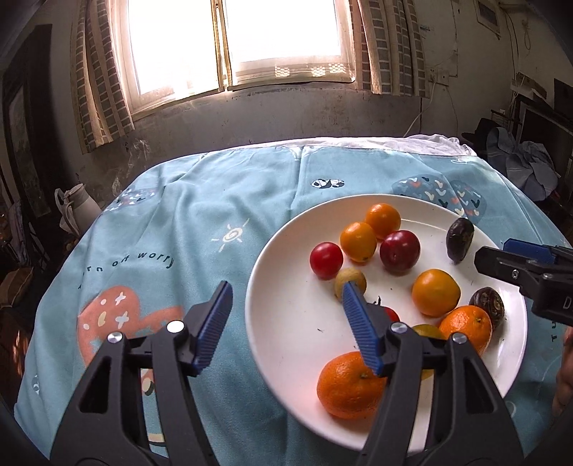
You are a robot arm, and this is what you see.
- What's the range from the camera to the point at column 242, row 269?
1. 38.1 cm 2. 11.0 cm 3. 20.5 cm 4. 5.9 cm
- 3
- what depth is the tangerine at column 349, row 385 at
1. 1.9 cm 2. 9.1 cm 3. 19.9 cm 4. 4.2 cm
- 2
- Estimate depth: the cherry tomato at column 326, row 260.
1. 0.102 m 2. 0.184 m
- 2
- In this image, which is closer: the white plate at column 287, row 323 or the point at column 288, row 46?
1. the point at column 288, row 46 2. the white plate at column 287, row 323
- 2
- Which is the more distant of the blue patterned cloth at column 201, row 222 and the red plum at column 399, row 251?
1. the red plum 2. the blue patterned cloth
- 2
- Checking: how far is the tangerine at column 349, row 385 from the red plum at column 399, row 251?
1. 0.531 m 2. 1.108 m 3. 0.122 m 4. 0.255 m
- 3
